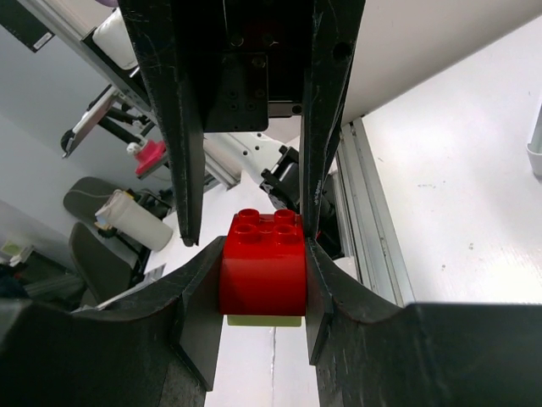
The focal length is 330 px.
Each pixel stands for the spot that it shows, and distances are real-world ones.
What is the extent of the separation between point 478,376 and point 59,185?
9.845ft

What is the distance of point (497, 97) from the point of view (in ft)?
1.71

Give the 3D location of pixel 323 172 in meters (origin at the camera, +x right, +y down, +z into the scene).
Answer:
(0.019, -0.012, 0.143)

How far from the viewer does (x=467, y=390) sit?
0.096 ft

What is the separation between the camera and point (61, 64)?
209.8 centimetres

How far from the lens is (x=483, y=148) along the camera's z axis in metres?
0.48

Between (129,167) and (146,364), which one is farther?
(129,167)

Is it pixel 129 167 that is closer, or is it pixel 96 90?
pixel 96 90

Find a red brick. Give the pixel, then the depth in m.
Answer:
(263,254), 0.122 m

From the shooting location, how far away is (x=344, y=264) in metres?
0.50

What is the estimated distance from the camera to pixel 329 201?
0.59 meters

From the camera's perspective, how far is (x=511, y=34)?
587 millimetres

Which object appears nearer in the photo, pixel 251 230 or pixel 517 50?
pixel 251 230

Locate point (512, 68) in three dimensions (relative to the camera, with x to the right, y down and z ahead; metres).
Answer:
(0.383, -0.217, 0.536)

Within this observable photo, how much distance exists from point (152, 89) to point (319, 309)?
0.348 ft

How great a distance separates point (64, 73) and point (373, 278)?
8.021ft

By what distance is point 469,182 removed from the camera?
45.8cm

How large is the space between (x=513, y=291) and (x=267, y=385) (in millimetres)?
329
